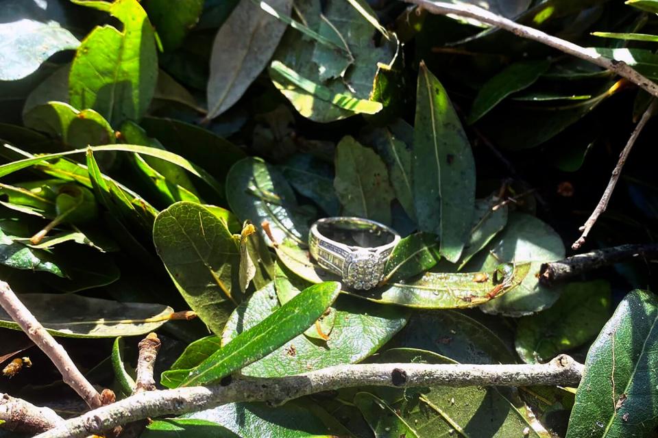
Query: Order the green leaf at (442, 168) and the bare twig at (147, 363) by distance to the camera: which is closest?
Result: The bare twig.
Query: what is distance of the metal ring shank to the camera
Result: 0.201 metres.
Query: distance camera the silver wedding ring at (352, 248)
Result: 0.203 metres.
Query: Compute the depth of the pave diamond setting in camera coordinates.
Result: 0.199 metres.
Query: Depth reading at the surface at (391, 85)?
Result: 0.215 metres.
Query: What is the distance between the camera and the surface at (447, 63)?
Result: 0.226 metres.
